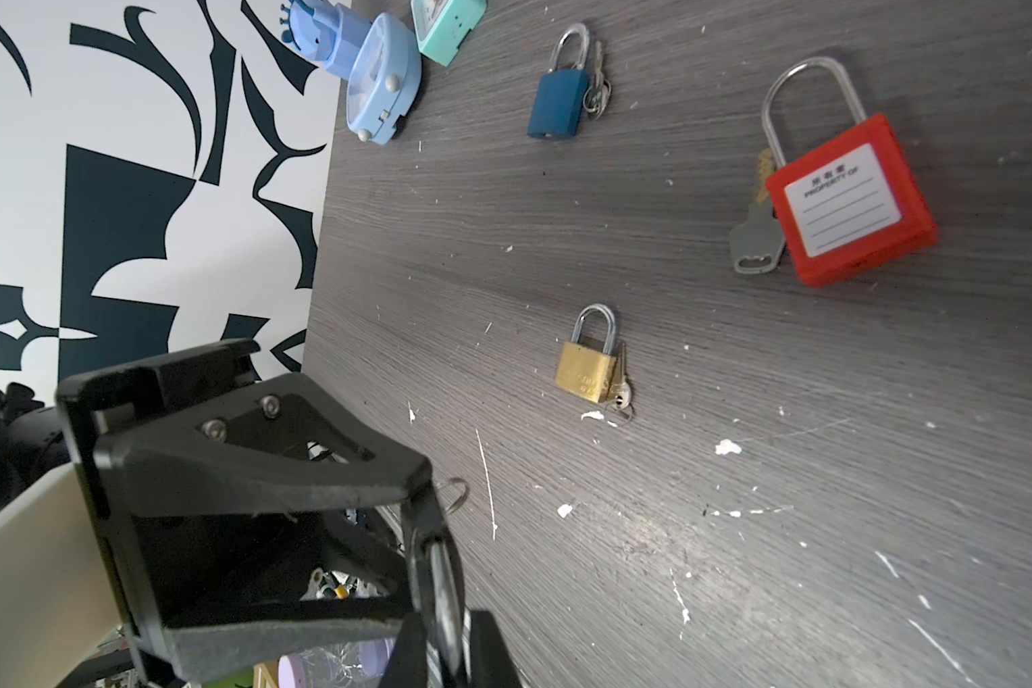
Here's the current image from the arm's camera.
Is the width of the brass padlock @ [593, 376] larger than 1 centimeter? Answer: yes
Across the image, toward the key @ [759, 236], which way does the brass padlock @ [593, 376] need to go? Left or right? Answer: right
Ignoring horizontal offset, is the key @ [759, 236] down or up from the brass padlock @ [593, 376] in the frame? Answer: up
